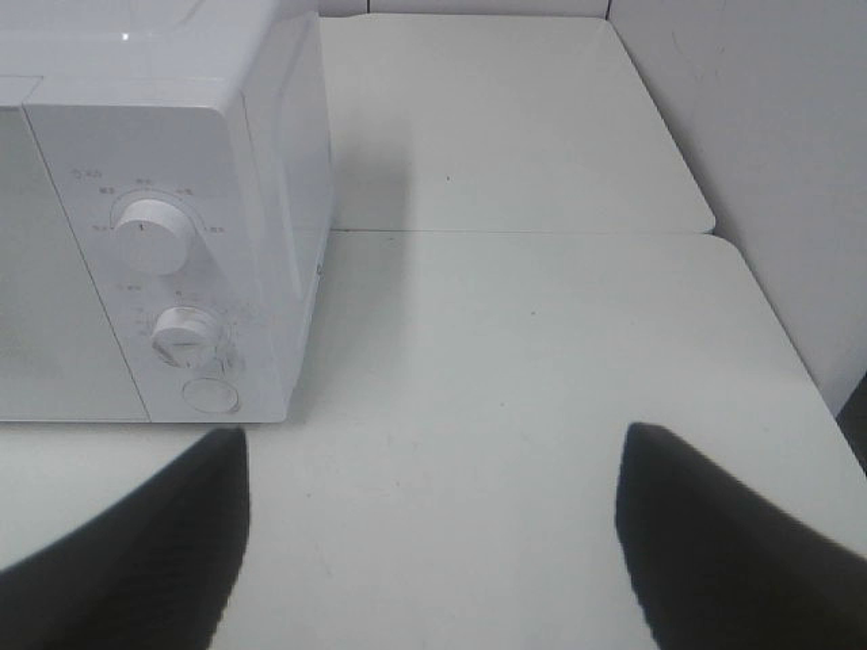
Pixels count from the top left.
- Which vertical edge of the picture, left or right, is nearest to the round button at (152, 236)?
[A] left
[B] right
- [A]
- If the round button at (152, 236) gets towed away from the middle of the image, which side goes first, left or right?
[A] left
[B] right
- [A]
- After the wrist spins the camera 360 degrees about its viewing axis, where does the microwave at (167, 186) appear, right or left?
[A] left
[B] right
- [A]
